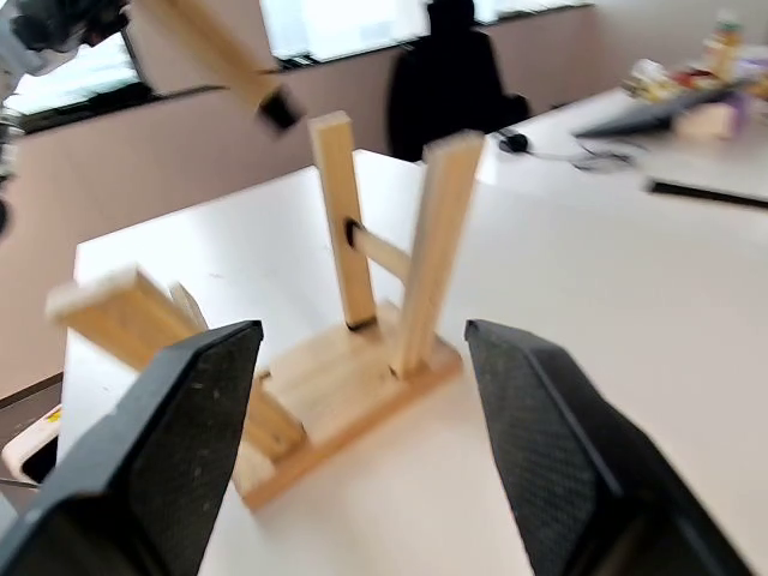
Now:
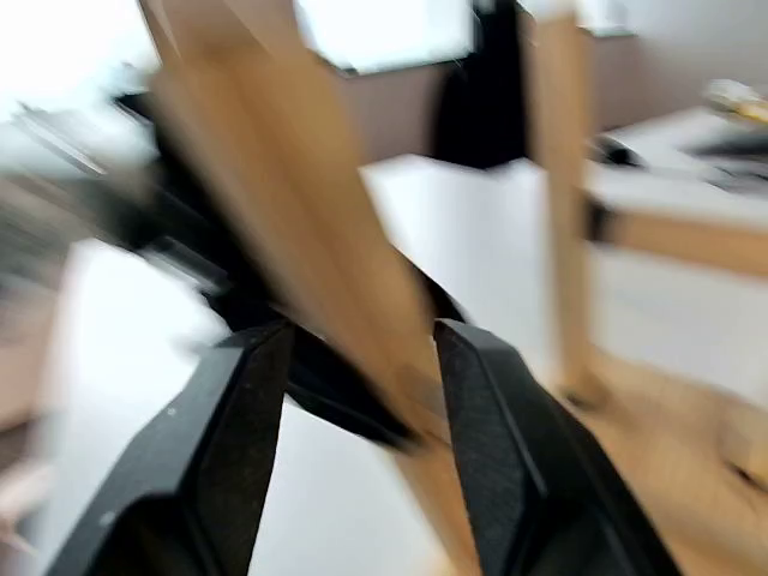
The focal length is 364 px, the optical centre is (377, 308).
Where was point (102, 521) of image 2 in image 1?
on the gripper
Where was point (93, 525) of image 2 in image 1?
on the gripper
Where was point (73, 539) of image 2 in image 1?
on the gripper
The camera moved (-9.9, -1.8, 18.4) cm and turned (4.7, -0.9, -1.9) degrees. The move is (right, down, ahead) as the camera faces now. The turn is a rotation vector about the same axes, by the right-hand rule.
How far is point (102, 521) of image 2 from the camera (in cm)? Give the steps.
Match in image 1: it moves with the camera, so can't triangulate
Depth by eye ≈ 5.2 cm
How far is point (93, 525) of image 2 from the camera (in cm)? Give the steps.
Match in image 1: it moves with the camera, so can't triangulate
Depth by eye ≈ 5.2 cm
